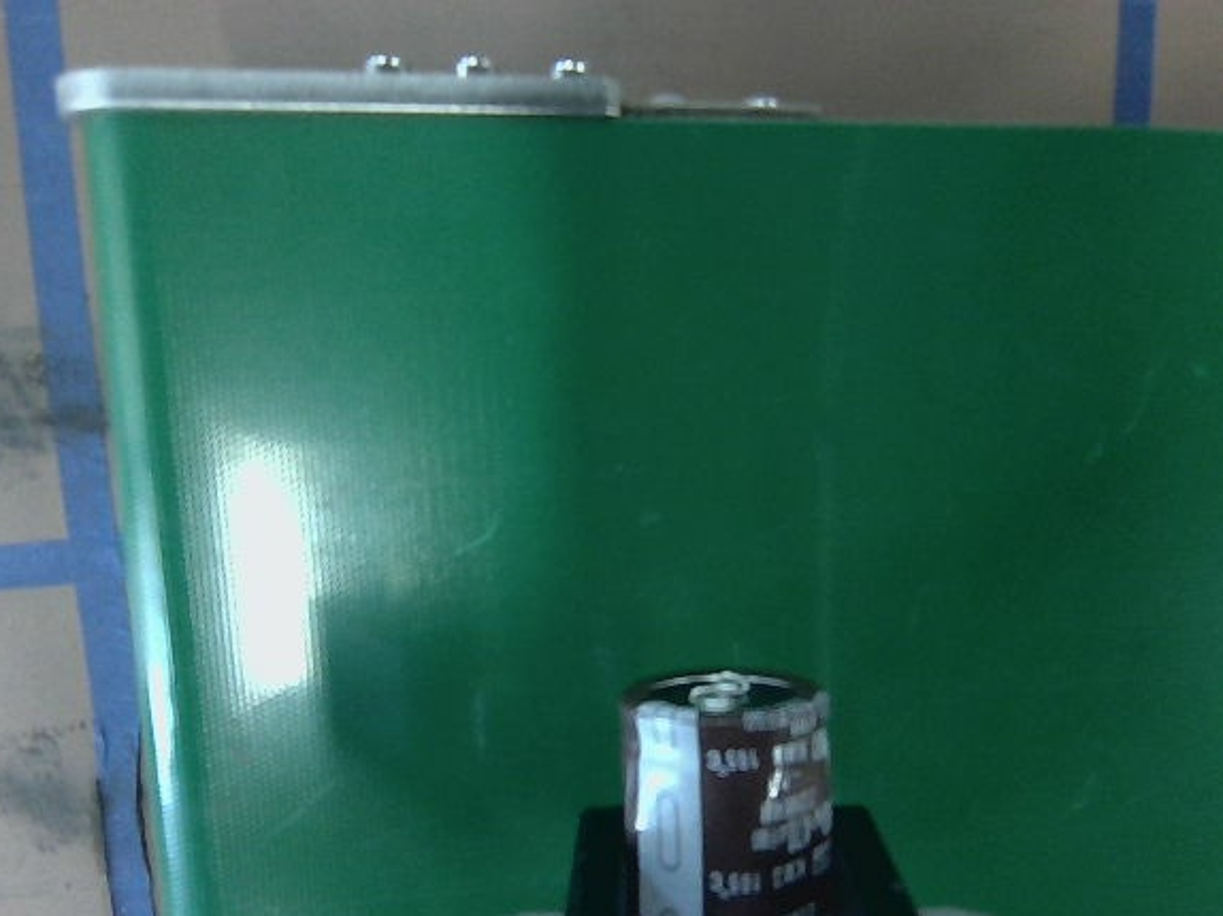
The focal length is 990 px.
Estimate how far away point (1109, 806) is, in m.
0.189
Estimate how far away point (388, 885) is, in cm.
17.0
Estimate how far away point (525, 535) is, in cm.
16.4
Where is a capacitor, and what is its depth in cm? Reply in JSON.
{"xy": [729, 831], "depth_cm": 13.1}
